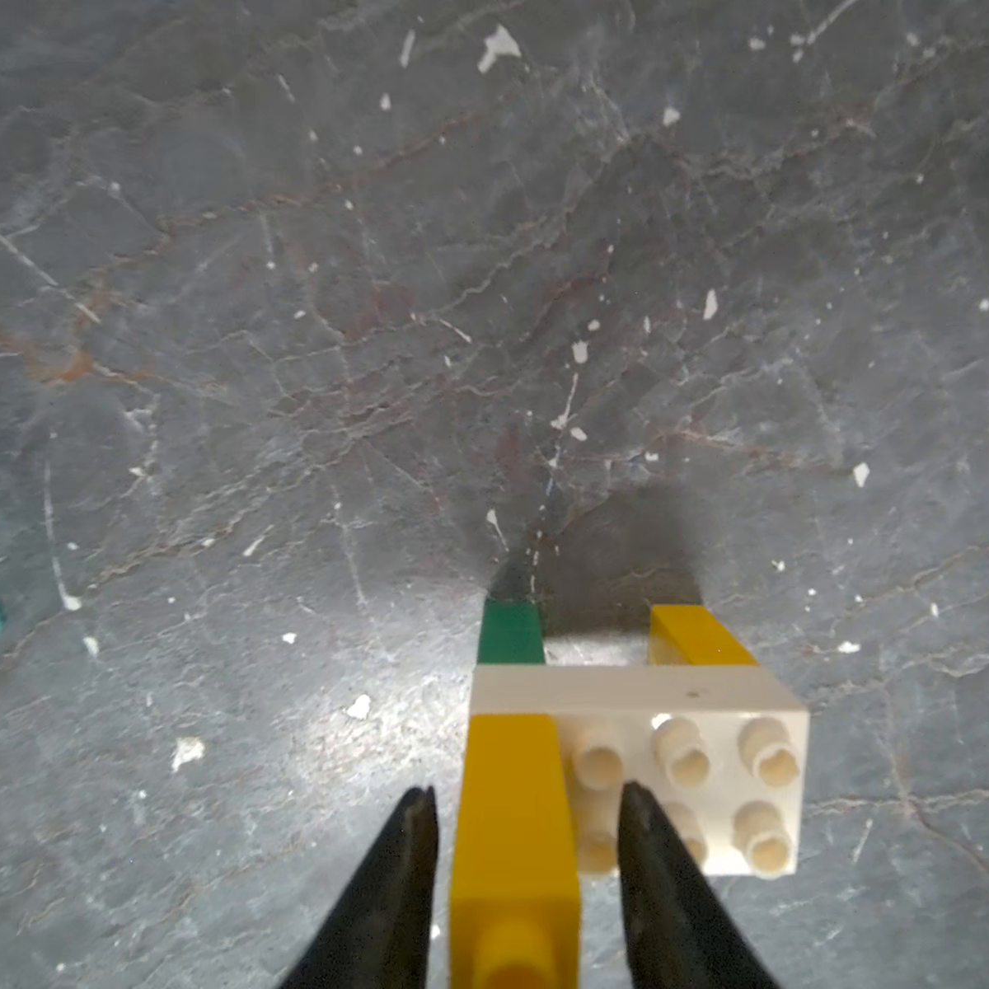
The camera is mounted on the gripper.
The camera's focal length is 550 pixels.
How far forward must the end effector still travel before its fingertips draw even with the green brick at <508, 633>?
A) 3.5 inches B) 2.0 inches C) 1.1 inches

B) 2.0 inches

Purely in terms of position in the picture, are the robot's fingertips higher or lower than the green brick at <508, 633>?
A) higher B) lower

B) lower

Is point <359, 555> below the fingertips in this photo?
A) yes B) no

B) no

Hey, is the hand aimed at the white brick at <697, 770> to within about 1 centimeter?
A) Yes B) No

B) No

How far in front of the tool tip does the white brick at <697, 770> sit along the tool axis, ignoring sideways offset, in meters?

0.011 meters

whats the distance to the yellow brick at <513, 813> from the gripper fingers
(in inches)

0.6 inches

